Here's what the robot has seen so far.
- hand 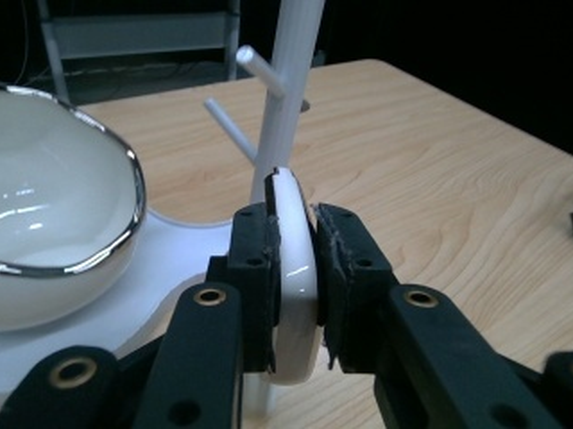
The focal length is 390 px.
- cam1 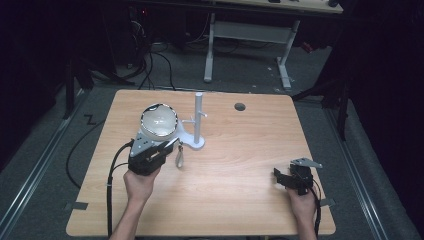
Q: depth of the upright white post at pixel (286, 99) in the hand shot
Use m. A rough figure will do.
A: 0.20 m.
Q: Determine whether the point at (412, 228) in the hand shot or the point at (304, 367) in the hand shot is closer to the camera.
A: The point at (304, 367) in the hand shot.
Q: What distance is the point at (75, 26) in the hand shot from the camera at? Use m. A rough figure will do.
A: 1.35 m.
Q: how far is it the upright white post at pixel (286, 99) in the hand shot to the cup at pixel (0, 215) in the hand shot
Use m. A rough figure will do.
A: 0.19 m.
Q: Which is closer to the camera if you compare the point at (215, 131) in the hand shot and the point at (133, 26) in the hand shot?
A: The point at (215, 131) in the hand shot.
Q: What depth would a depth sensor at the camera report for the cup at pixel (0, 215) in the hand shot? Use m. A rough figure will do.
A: 0.22 m.
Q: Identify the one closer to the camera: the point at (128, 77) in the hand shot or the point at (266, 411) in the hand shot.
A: The point at (266, 411) in the hand shot.
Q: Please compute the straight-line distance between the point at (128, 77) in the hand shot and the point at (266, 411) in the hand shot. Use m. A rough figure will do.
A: 2.06 m.
